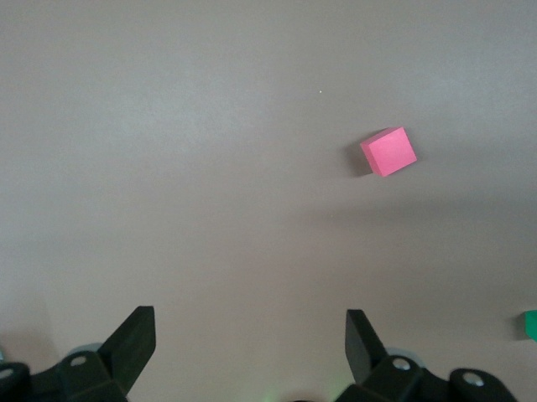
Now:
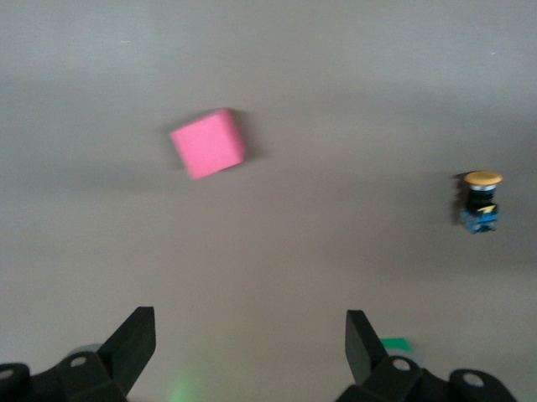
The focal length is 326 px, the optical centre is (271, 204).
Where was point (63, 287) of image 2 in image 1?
[257, 287]
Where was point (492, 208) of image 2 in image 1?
out of view
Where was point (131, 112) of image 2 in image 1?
[321, 140]
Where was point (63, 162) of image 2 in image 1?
[269, 182]
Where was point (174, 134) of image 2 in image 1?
[367, 146]
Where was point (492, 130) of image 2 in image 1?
out of view
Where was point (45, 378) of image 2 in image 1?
on the gripper
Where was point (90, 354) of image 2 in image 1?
on the gripper
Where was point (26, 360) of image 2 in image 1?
[219, 358]
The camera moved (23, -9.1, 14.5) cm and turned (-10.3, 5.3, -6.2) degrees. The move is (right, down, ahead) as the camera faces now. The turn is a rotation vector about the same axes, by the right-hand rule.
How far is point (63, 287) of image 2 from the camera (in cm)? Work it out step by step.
In image 1: (257, 287)
Lens distortion: small
Corrected for the turn = (257, 287) rotated by (10.3, -5.3, 6.2) degrees = (222, 224)
Parallax in x = 222 - 63 = 159 px
Pixels from centre = 222 - 271 = -49 px
Depth = (focal length * move right - pixels from centre * move ahead) / parallax = (326 * 23 - (-49) * 14.5) / 159 = (7498 - (-710.5)) / 159 = 8208.5 / 159 = 51.6 cm
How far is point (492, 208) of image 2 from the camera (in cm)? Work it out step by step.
In image 1: out of view, so can't triangulate
Depth by eye: about 41.9 cm
